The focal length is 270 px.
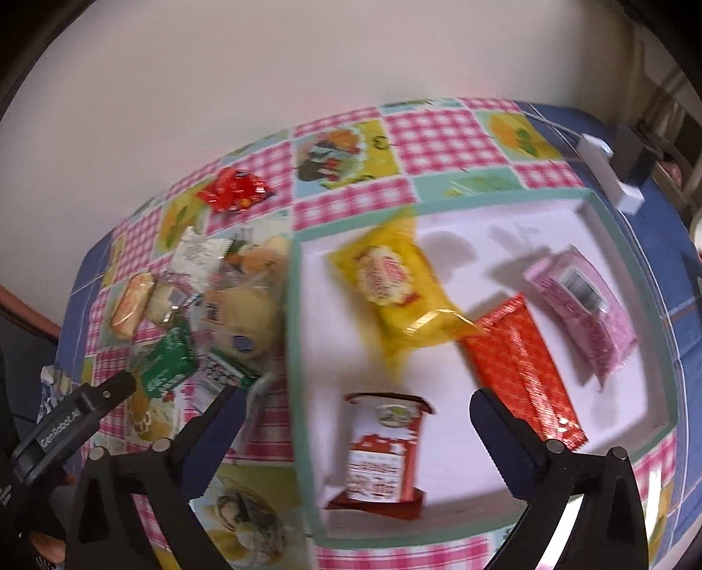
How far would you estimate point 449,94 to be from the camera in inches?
11.42

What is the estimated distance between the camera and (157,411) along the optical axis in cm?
21.2

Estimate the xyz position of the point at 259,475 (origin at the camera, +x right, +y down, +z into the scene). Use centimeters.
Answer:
(-7.5, 12.9, 17.0)

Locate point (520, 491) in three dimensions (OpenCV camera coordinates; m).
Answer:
(0.052, 0.058, 0.058)

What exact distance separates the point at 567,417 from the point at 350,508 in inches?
5.92

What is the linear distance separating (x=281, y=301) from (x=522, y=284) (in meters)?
0.185

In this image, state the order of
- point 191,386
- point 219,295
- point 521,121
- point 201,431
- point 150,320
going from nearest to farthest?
point 201,431 < point 219,295 < point 191,386 < point 150,320 < point 521,121

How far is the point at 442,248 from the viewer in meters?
0.207

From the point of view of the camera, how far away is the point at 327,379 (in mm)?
187

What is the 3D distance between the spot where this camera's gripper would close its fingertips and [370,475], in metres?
0.060

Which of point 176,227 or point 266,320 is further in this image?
point 176,227

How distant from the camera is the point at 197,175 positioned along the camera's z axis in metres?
0.345

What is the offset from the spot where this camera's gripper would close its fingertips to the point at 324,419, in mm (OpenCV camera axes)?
(-23, 41, 46)

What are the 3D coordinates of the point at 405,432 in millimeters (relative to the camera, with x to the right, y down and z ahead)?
(28, 70, 139)

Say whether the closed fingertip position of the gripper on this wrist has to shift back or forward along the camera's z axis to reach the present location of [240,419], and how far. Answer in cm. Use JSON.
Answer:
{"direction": "back", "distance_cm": 3.6}

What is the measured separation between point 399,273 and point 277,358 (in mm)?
105

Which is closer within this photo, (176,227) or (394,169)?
(394,169)

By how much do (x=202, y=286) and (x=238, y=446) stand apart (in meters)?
0.168

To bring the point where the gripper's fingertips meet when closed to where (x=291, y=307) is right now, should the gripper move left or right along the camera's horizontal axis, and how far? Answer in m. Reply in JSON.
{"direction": "left", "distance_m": 0.047}

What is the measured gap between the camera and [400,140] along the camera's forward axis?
0.274m

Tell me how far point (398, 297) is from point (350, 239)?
0.295ft

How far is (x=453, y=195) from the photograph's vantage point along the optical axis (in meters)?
0.231

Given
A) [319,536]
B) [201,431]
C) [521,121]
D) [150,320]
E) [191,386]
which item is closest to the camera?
[201,431]

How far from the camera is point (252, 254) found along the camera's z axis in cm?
20.7

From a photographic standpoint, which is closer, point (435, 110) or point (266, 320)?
point (266, 320)

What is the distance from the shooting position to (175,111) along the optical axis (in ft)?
0.847

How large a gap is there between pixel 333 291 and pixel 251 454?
14.7cm
